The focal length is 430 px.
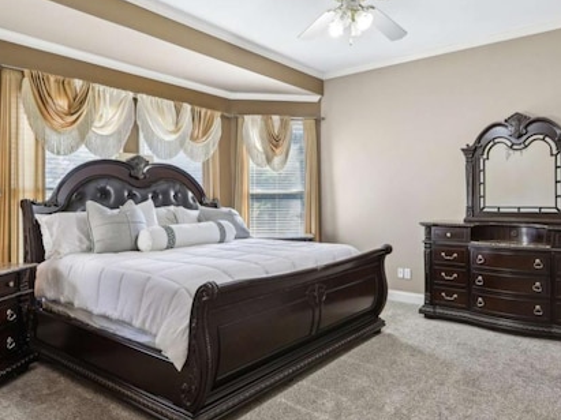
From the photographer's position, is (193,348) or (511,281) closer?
(193,348)

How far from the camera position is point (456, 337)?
3.73 meters

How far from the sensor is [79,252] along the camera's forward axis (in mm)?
3652

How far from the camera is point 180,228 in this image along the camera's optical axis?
3970mm

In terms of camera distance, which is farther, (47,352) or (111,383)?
(47,352)

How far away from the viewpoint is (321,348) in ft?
10.6

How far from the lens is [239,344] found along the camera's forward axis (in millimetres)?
2594

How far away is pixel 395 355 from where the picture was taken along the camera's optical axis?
3366 millimetres

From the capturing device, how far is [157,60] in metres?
4.42

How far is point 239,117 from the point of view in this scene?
18.7 ft

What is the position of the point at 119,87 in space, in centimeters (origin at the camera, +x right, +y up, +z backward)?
(-169, 131, -470)

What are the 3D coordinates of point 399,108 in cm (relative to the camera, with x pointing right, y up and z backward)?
(144, 123, -497)

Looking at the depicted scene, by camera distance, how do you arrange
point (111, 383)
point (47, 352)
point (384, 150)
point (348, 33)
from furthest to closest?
point (384, 150) > point (348, 33) > point (47, 352) > point (111, 383)

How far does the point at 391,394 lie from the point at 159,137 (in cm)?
362

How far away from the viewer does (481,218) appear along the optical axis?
4286 mm

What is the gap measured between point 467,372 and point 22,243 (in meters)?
3.75

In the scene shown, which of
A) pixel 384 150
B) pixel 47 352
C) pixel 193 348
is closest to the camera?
pixel 193 348

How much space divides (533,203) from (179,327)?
138 inches

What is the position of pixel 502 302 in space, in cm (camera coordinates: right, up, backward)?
(209, -86, -383)

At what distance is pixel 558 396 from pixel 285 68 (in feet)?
13.9

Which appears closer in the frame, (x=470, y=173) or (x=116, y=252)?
(x=116, y=252)

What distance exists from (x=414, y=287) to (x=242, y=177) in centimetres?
260

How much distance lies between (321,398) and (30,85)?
3.51 meters
